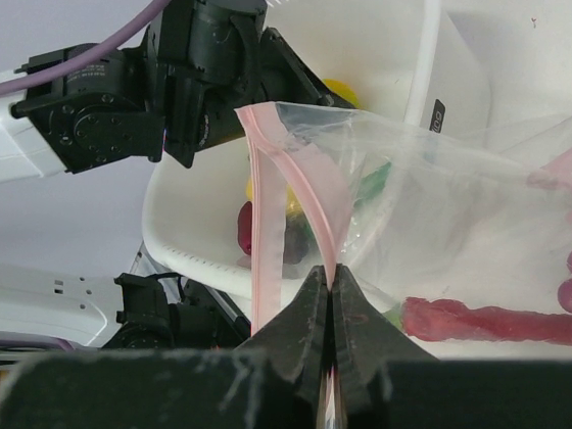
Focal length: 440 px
Question: what is distance of the spot at pixel (417,374) to the camera
A rough figure will do.
Answer: It's roughly 3 cm from the lens.

Question: How far from the camera would you say the spot at pixel (73,162) is? A rough figure will do.
Answer: About 32 cm.

Question: What's the range from the camera to the spot at pixel (70,385)? A rough figure will do.
Answer: About 3 cm.

Question: Which is at a greater distance from the camera, the spot at pixel (170,255) or the spot at pixel (264,339)?
Answer: The spot at pixel (170,255) is deeper.

Question: Any idea how far the spot at pixel (302,1) is from the spot at pixel (236,315)? A rough figure will do.
Answer: I get 38 cm.

